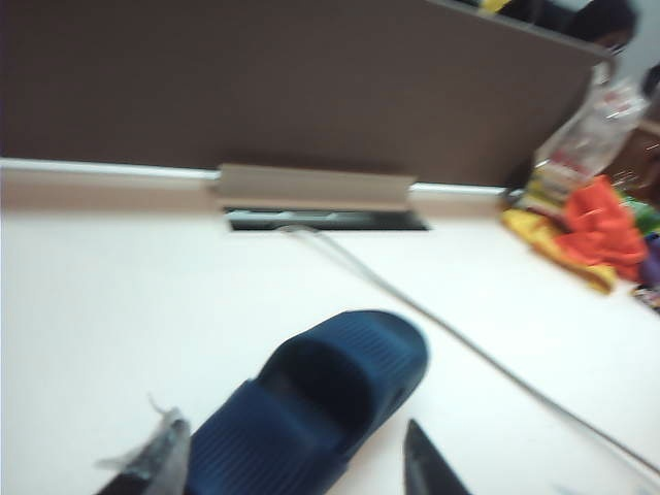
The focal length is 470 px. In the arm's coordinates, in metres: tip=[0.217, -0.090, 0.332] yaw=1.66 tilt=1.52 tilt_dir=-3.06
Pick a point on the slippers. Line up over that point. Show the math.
Slippers: at (321, 403)
Going straight down, the gripper lands: below the picture
Gap right in the picture ≈ 0.047 m
Gap up in the picture ≈ 0.200 m
Picture right, in the arm's axes = (cos(yaw), sin(yaw)) = (cos(1.66), sin(1.66)) = (-0.089, 0.996)
Picture up, in the arm's axes = (-sin(yaw), cos(yaw)) = (-0.996, -0.089)
Move = gap right × picture right + gap up × picture up = 0.047 × (-0.089, 0.996) + 0.200 × (-0.996, -0.089) = (-0.203, 0.029) m
Goal = tip + move = (0.217, -0.090) + (-0.203, 0.029) = (0.014, -0.061) m
Distance to move = √((-0.203)² + 0.029²) = 0.205 m
Lined up before moving (within 0.02 m)? 0.205 ≥ 0.02, so no
